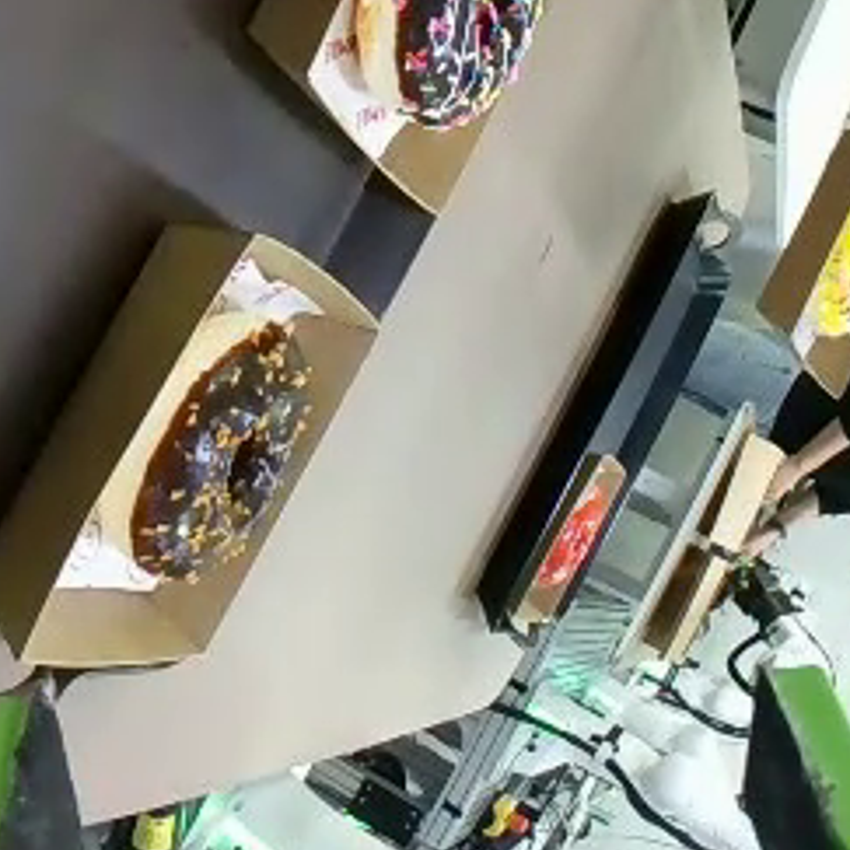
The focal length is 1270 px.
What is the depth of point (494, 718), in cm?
255.5
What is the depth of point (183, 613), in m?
0.451
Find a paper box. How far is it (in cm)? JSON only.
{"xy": [141, 372], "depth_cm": 35.3}
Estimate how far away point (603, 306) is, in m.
0.909
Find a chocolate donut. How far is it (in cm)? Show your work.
Position in the image: (218, 466)
Edges: (156, 576), (291, 334)
Apparent span = sqrt((291 - 156)^2 + (576 - 334)^2) = 277 px
Actual span: about 9.2 cm
Distance from the camera = focal length * actual span / apparent span = 1270 * 9.2 / 277 = 42.2 cm
